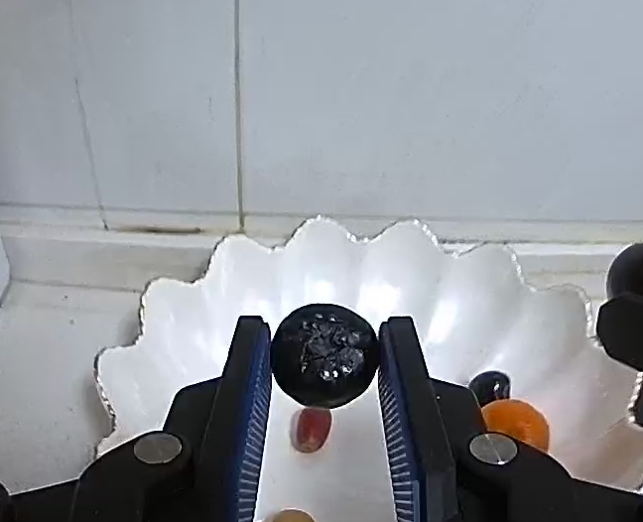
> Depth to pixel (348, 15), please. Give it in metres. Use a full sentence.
In this image, the depth of pixel (348, 15) is roughly 0.348 m.
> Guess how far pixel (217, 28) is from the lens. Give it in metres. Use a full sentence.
The distance between the camera and pixel (217, 28) comes out to 0.353 m.
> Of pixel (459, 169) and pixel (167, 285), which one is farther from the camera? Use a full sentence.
Given pixel (167, 285) and pixel (459, 169), the farther one from the lens is pixel (459, 169).
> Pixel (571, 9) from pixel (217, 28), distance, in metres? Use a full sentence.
Measured point to point, pixel (571, 9) and pixel (217, 28) are 0.226 m apart.
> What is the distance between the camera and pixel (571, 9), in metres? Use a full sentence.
The range from the camera to pixel (571, 9) is 0.343 m.
